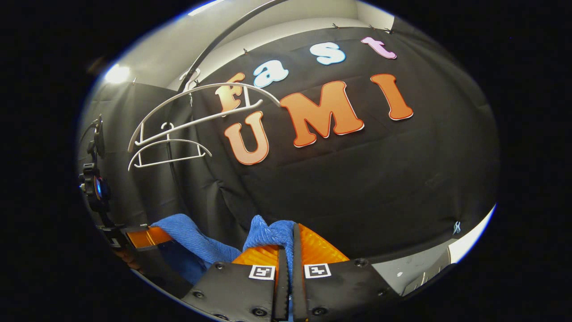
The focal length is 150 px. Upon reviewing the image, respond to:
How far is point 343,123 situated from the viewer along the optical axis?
65.4 cm

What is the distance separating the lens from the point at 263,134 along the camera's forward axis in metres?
0.770

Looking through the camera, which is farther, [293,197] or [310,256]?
[293,197]

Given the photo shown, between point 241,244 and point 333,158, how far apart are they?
3.068ft

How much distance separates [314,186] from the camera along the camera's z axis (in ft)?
2.514

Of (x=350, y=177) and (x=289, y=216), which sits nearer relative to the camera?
(x=350, y=177)

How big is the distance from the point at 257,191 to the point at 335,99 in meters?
0.765

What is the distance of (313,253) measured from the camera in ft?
0.268

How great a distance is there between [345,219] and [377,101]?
2.579ft

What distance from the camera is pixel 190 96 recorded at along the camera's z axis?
0.903 metres

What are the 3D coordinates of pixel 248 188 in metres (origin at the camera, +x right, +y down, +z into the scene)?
(-0.251, 0.180, 0.902)

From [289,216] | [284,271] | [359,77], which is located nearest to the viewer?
[284,271]

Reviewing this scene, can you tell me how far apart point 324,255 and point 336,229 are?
865 mm

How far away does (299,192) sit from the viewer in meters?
0.799

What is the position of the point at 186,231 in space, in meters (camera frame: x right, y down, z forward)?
(-0.134, 0.100, 0.135)

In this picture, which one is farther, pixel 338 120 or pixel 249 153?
pixel 249 153

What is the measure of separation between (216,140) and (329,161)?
73.2 cm

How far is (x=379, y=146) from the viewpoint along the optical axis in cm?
62.5

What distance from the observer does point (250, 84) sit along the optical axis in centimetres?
78.0

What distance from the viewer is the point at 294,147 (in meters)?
0.752

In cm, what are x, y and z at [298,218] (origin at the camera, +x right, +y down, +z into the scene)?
(7.2, 38.2, 84.2)

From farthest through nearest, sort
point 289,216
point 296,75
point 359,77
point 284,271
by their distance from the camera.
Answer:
point 289,216 → point 296,75 → point 359,77 → point 284,271

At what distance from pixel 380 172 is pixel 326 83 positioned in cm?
61.3
